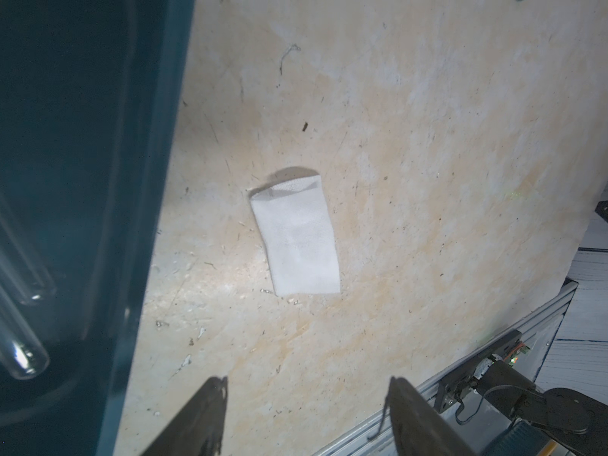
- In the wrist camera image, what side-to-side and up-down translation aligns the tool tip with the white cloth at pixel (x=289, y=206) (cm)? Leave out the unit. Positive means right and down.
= (-0.6, -3.5)
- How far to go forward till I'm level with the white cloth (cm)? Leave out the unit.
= 8.7
